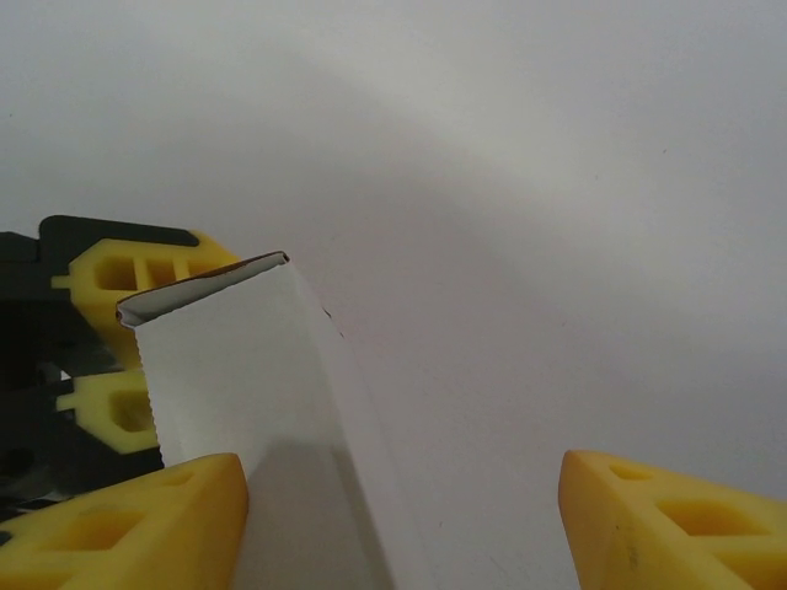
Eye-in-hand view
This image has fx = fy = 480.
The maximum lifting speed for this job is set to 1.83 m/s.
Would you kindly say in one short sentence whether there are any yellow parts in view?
Yes, there are yellow parts in view.
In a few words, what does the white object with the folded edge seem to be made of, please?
Thin cardboard or paper
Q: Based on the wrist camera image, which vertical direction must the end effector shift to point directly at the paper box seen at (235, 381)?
Up.
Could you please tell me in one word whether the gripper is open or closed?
Open
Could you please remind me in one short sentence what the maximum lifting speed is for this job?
The maximum lifting speed is 1.83 m/s.
